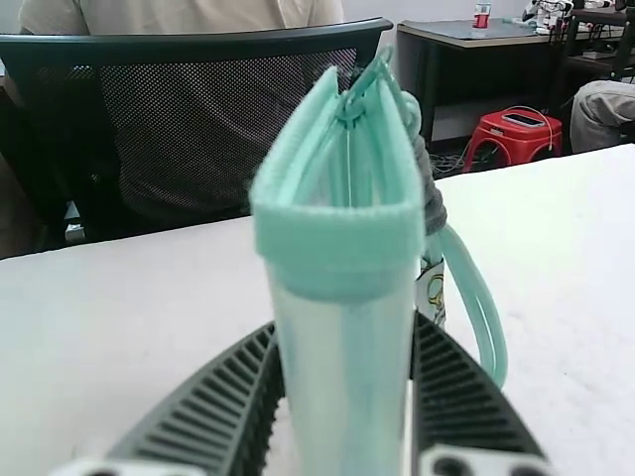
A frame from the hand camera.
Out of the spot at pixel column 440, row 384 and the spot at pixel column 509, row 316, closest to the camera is the spot at pixel column 440, row 384.
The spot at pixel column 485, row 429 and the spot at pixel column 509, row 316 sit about 306 mm from each other.
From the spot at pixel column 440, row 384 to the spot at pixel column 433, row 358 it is 9 mm.
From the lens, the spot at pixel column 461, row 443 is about 84 mm away.
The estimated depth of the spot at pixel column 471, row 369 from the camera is 104 mm.
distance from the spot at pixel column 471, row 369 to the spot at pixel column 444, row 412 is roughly 15 mm
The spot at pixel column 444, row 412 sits 93 mm from the camera.
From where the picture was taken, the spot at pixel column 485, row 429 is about 87 mm away.
